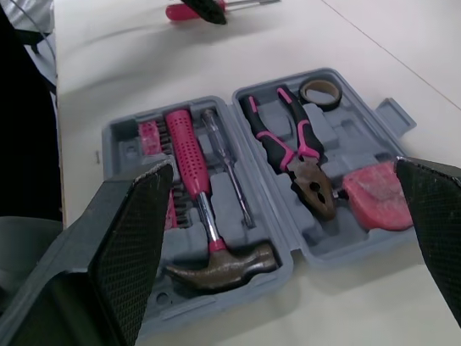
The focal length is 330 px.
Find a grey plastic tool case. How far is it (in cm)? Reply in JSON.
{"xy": [359, 136], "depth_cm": 30.6}
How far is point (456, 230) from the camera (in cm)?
7.2
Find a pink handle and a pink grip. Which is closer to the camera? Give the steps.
Pink handle: at (176, 11), depth ≈ 46.9 cm
Pink grip: at (193, 171), depth ≈ 27.7 cm
Compare the depths: 27.7 < 46.9
Closer: pink grip
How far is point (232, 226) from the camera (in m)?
0.245
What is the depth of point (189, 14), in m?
0.476
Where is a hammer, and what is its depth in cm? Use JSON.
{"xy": [227, 271], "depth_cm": 22.0}
